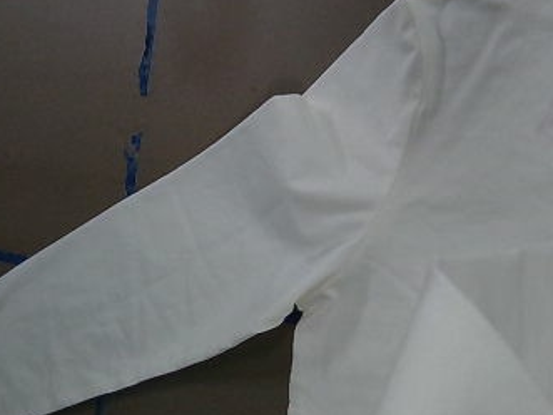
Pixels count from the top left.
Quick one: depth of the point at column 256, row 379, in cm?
52.2 cm
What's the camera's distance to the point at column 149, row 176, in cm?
58.9 cm
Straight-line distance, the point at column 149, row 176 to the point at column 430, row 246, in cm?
23.3 cm
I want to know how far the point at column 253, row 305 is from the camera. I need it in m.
0.526 m
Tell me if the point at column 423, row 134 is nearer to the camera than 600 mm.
yes
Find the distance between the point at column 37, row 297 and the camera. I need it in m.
0.645 m
